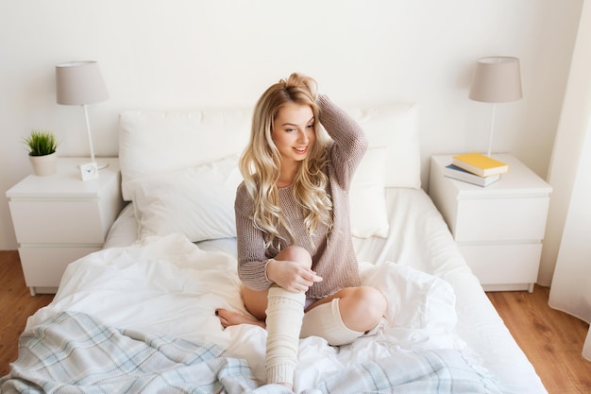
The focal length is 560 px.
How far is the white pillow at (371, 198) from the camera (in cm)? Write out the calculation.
Endpoints: (368, 149), (371, 237)
True size ≈ 36.4 cm
Size in pixels = √((371 − 368)² + (237 − 149)²) = 88 px
Distance from the camera = focal length × true size / size in pixels = 560 × 36.4 / 88 = 231.6 cm
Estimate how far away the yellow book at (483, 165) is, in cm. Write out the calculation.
Endpoints: (454, 155), (503, 173)
True size ≈ 22.5 cm
Size in pixels = √((503 − 454)² + (173 − 155)²) = 52 px
Distance from the camera = focal length × true size / size in pixels = 560 × 22.5 / 52 = 242.3 cm
